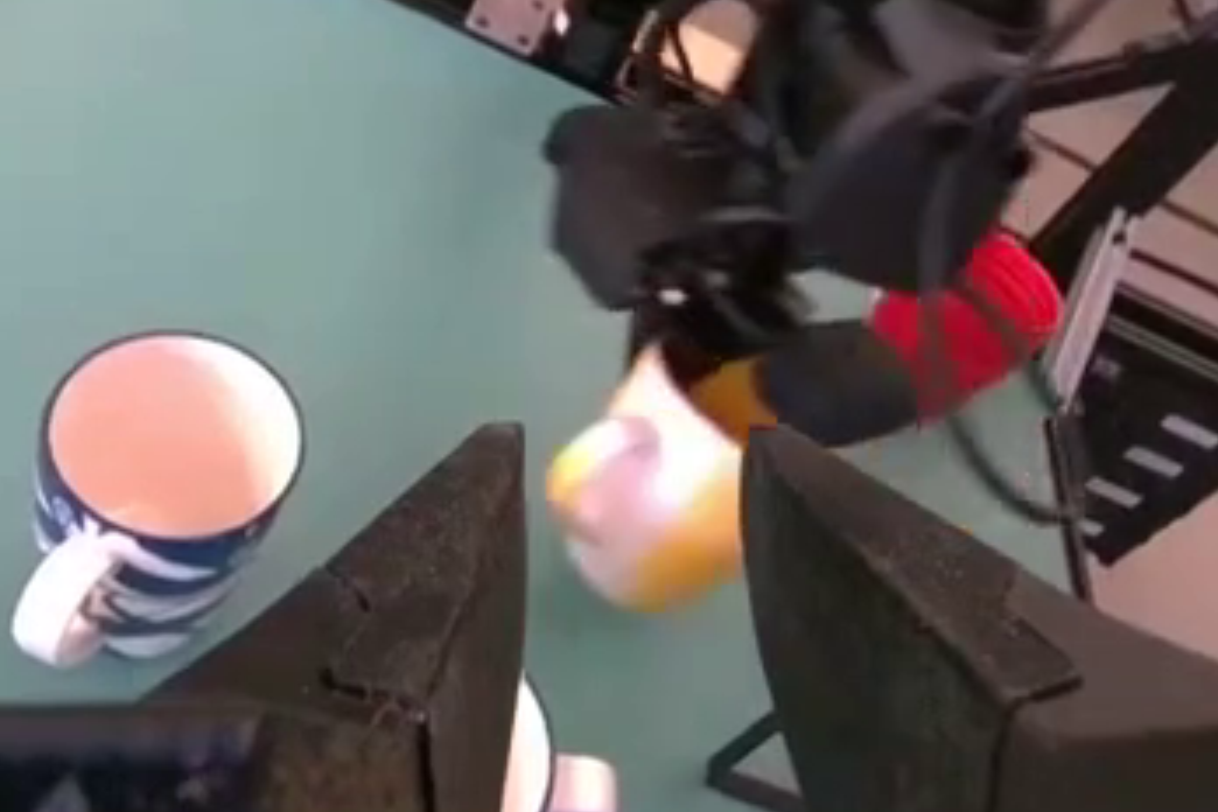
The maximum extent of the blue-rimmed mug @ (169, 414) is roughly 11.9 cm.
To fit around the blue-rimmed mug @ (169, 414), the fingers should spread 7.5 cm.
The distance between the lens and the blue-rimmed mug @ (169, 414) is 37.8 cm.
